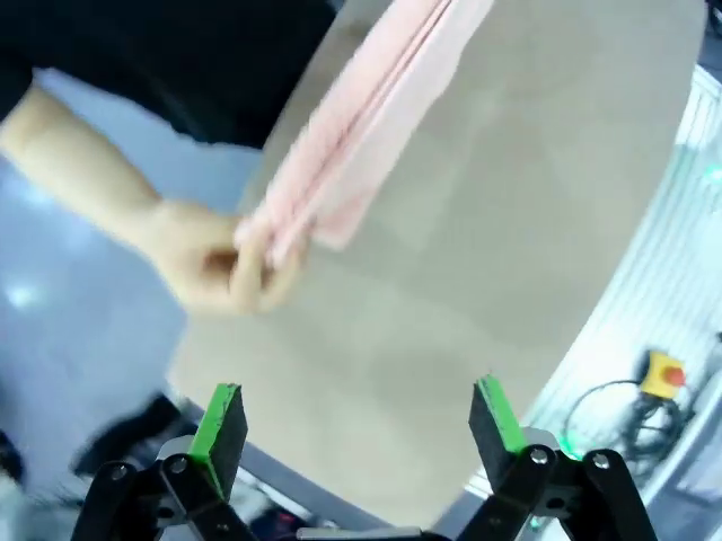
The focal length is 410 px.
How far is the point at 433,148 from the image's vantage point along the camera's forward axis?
0.60 meters

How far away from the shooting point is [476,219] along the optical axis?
595 mm

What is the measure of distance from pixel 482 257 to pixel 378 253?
6.28 inches

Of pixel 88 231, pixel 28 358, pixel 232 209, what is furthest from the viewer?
pixel 28 358

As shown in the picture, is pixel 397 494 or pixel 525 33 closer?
pixel 525 33

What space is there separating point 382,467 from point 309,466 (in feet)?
0.45

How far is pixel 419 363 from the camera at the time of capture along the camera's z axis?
63.9 centimetres

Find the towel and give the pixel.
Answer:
(361, 113)

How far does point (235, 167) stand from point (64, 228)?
117.9 centimetres

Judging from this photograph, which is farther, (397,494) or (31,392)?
(31,392)

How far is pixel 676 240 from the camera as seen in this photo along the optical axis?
64.5 cm

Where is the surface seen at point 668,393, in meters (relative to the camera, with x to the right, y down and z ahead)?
(0.604, 0.228, 0.618)

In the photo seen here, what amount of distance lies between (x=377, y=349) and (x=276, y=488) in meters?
1.47

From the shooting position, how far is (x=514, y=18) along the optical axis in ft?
1.77

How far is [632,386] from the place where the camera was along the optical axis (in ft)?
2.29

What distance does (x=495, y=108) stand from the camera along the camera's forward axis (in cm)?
56.9

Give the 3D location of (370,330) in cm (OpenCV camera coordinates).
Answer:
(1.6, 8.5, 64.9)

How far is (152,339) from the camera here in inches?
70.70
